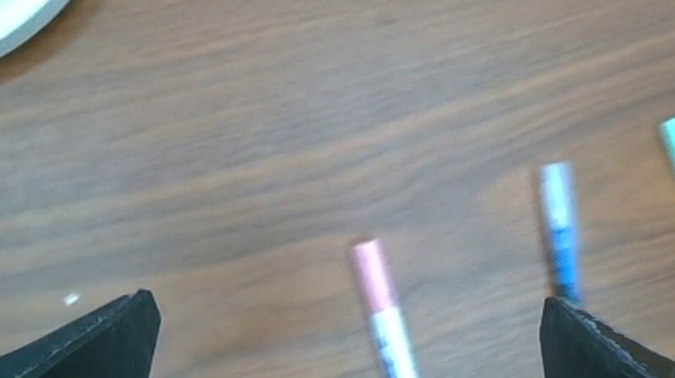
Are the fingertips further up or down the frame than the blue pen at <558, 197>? Down
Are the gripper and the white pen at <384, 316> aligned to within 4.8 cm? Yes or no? No
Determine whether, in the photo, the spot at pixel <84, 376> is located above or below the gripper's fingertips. Below
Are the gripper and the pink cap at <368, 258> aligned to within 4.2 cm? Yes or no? No
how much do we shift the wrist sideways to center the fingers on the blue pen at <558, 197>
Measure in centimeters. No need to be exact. right by 9
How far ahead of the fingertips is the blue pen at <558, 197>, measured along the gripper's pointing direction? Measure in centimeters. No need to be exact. 12
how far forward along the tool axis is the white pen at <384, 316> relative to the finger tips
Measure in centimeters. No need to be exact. 7
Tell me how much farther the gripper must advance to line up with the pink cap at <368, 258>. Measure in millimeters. 93
